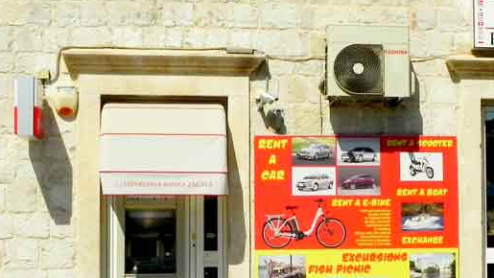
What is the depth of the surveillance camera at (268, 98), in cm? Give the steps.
Edges: (255, 99), (278, 99)
Physical size ≈ 24.2 cm
Size in the image = 278 - 255 = 23 px
Focal length ≈ 960 px
Depth = focal length * physical size / size in the image = 960 * 24.2 / 23 = 1010.1 cm
